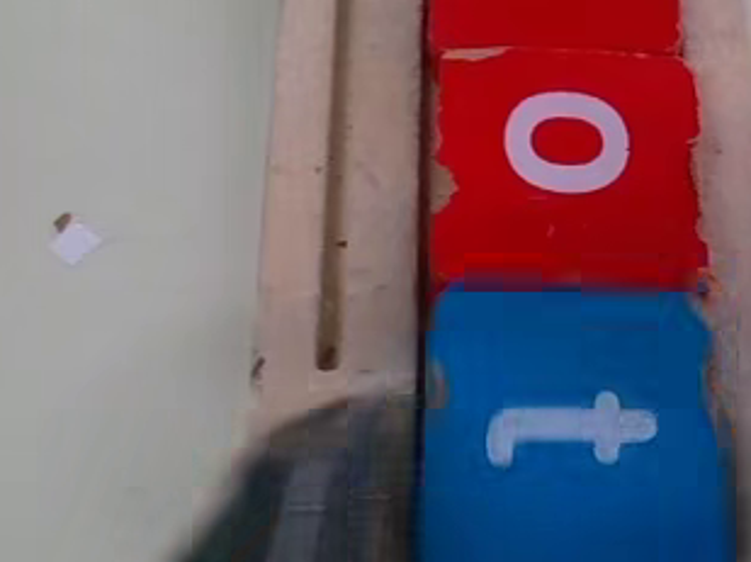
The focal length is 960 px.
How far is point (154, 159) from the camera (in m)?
0.125
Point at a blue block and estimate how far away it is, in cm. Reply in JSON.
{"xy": [577, 465], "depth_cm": 9.4}
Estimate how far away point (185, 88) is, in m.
0.129
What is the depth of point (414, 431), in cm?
10.4
